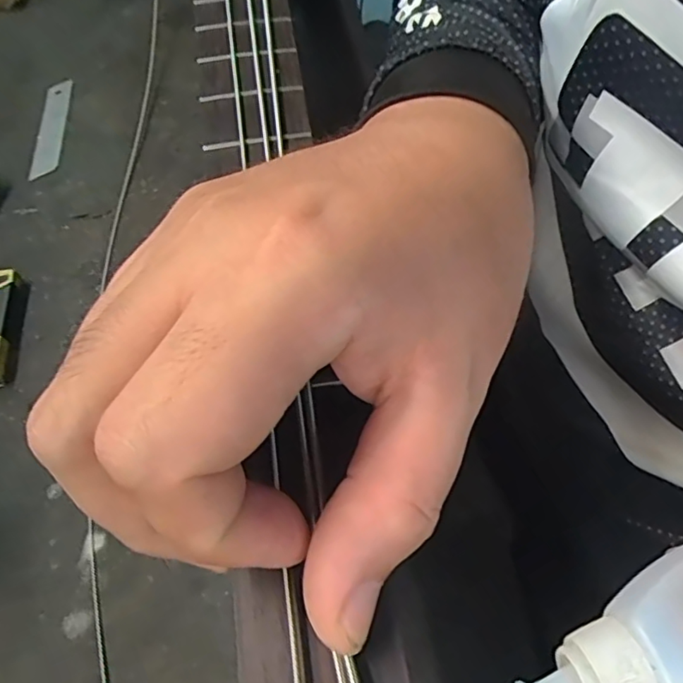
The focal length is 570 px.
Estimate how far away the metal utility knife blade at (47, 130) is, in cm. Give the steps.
Edges: (62, 82), (42, 177)
Real size ≈ 6.8 cm
Size in pixels = sqrt((62 - 42)^2 + (177 - 82)^2) = 97 px
Distance = focal length * real size / size in pixels = 570 * 6.8 / 97 = 40.0 cm
